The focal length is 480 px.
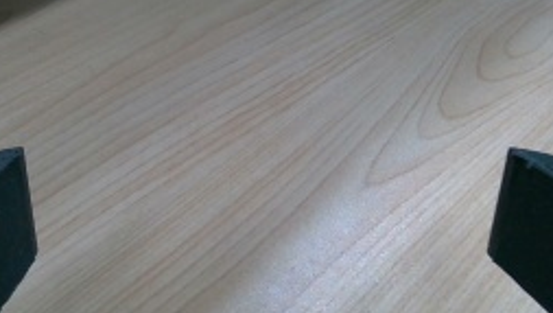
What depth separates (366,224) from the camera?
0.291ft

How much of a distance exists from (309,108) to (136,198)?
0.044 metres

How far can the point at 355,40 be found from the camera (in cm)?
13.1

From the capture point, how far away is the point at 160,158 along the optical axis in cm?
10.0

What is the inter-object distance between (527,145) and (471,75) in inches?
0.96

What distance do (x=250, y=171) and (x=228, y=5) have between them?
7.1cm

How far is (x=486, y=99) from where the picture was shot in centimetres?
11.3

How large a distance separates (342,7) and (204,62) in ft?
0.153

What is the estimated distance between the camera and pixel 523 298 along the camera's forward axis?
3.13 inches

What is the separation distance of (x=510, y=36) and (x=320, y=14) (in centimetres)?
5.0

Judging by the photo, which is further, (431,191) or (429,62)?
(429,62)

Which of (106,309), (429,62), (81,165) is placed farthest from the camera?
(429,62)

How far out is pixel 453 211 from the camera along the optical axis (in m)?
0.091

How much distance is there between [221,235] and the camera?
0.284 feet

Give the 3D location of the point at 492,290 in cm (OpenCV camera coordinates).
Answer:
(3.3, 2.1, 8.0)

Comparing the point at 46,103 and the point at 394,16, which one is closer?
the point at 46,103

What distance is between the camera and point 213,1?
0.486ft

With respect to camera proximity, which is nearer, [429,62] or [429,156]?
[429,156]

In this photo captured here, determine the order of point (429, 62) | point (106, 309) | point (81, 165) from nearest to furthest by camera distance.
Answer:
point (106, 309), point (81, 165), point (429, 62)

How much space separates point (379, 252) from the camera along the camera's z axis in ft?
0.277

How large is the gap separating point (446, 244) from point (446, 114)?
35mm

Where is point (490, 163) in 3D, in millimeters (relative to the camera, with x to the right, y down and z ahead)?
(41, 1, 99)

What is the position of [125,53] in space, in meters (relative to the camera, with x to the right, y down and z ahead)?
(-0.043, -0.029, 0.129)
